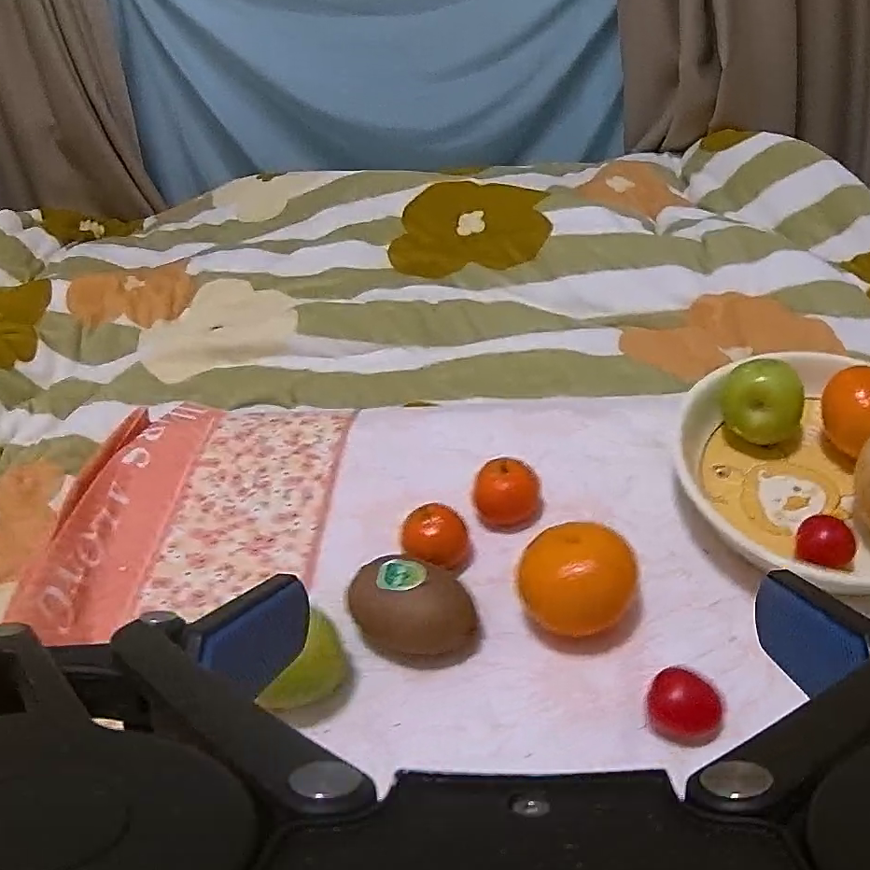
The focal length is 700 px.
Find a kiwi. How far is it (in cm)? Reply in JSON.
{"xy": [413, 607], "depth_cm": 31.3}
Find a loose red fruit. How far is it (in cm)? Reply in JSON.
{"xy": [685, 703], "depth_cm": 27.7}
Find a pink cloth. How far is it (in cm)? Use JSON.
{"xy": [413, 446], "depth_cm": 45.2}
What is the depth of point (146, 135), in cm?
139.0
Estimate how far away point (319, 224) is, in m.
1.142
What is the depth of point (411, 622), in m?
0.311
